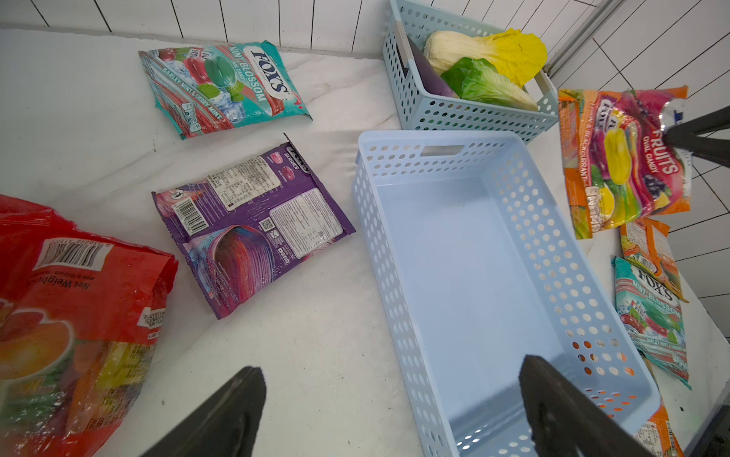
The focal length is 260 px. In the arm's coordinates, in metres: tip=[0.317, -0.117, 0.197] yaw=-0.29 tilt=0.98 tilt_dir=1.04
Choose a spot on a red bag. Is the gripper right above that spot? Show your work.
Red bag: pixel (84, 286)
Where the gripper would land: (315, 372)
Gap right in the image ≈ -0.169 m
Gap up in the image ≈ 0.051 m
Image right, in the arm's axes = (cos(yaw), sin(yaw)) = (cos(-0.29), sin(-0.29)) = (0.958, -0.286)
Image up, in the arm's axes = (-sin(yaw), cos(yaw)) = (0.286, 0.958)
Move = gap right * image right + gap up * image up = -0.169 * (0.958, -0.286) + 0.051 * (0.286, 0.958) = (-0.147, 0.097) m
Goal = tip + move = (0.317, -0.117) + (-0.147, 0.097) = (0.170, -0.020) m
Distance to move = sqrt((-0.147)^2 + 0.097^2) = 0.176 m
Lined up (within 0.02 m)? 0.176 >= 0.02, so no
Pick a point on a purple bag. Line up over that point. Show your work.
Purple bag: pixel (249, 221)
Where the gripper would land: (315, 372)
Gap right in the image ≈ -0.080 m
Gap up in the image ≈ 0.126 m
Image right, in the arm's axes = (cos(yaw), sin(yaw)) = (cos(-0.29), sin(-0.29)) = (0.958, -0.286)
Image up, in the arm's axes = (-sin(yaw), cos(yaw)) = (0.286, 0.958)
Move = gap right * image right + gap up * image up = -0.080 * (0.958, -0.286) + 0.126 * (0.286, 0.958) = (-0.041, 0.144) m
Goal = tip + move = (0.317, -0.117) + (-0.041, 0.144) = (0.276, 0.027) m
Distance to move = sqrt((-0.041)^2 + 0.144^2) = 0.150 m
Lined up to begin with (within 0.02 m)? 0.150 >= 0.02, so no
